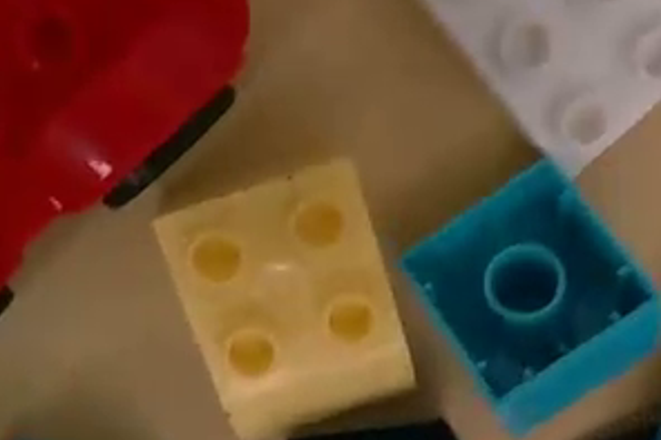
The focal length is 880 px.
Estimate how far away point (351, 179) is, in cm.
13.8
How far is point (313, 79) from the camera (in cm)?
15.0
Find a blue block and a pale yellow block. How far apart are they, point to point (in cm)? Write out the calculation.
Blue block: at (537, 295), depth ≈ 15.0 cm
Pale yellow block: at (273, 262), depth ≈ 13.8 cm
Difference in the image plane ≈ 4.4 cm
Depth difference = 15.0 − 13.8 = 1.2 cm
Straight-line distance = √(difference in the image plane² + depth difference²) = √(4.4² + 1.2²) = 4.6 cm
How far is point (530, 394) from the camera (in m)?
0.141
